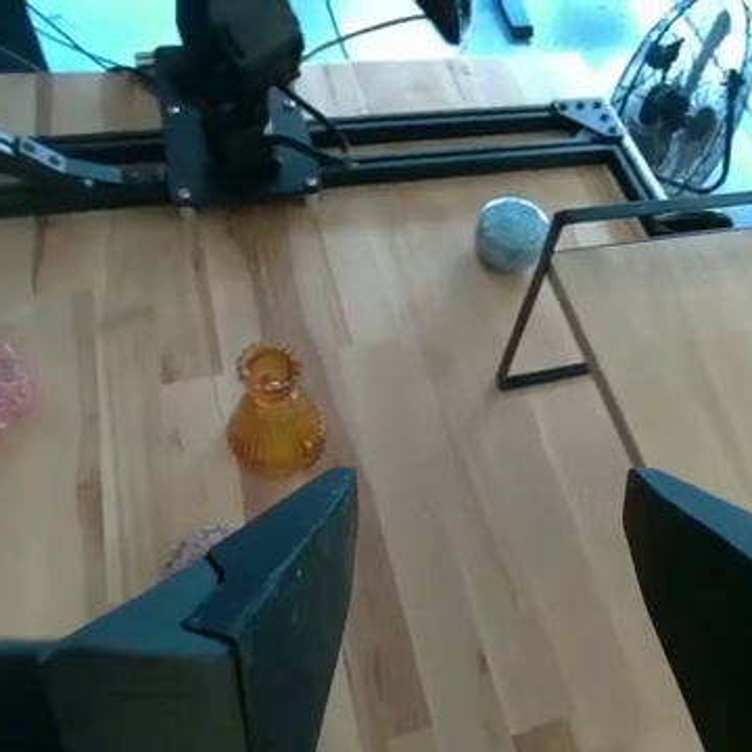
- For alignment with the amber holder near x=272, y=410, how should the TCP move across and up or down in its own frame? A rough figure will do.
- The in-plane displacement from the gripper axis to the amber holder near x=272, y=410 amounts to 5 inches left and 5 inches down.
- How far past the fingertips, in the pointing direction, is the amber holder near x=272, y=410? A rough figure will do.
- Something like 12 inches.
